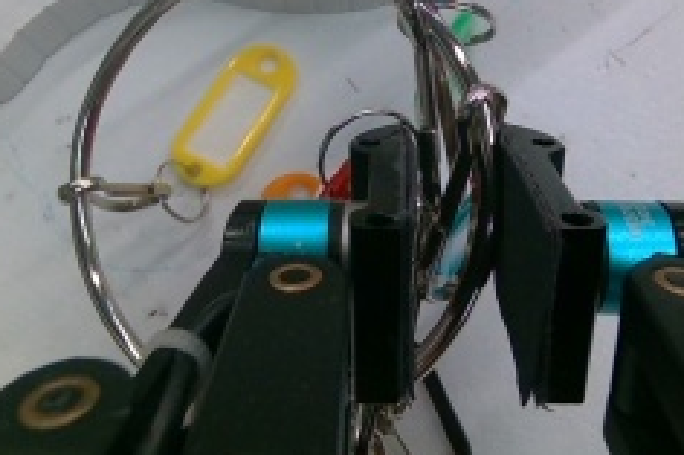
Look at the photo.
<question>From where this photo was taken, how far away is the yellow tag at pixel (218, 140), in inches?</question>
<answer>7.3 inches</answer>
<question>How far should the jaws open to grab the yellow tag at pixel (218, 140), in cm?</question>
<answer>2.1 centimeters</answer>
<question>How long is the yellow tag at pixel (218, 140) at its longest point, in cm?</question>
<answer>4.8 centimeters</answer>
